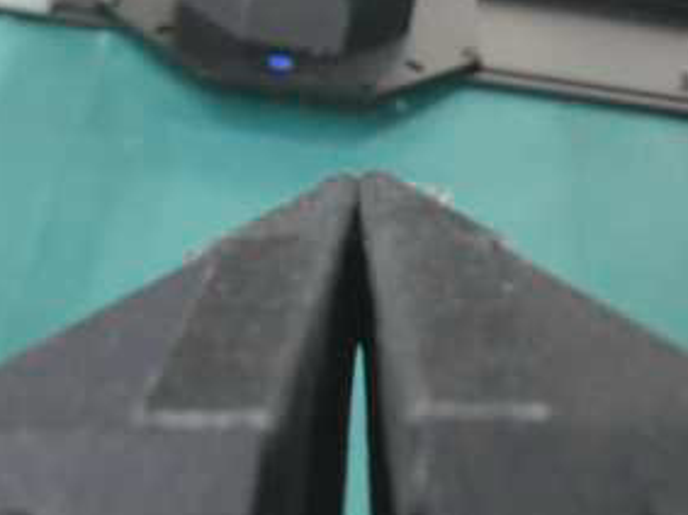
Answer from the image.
Prompt: Please compute the straight-line distance between point <86, 49> and point <88, 69>. Measure in centimeters. A rough figure will do.
Response: approximately 2 centimetres

Prompt: What is the Euclidean distance between point <229, 467> and point <61, 224>? Measure in centimeters. A rough figure will do.
Response: approximately 57 centimetres

Prompt: Distance of point <86, 49> from the lens? Measure in centimeters. A rough figure will do.
Response: approximately 76 centimetres

Prompt: Which is nearer to us in this shot, point <229, 467> or point <409, 166>?
Response: point <229, 467>

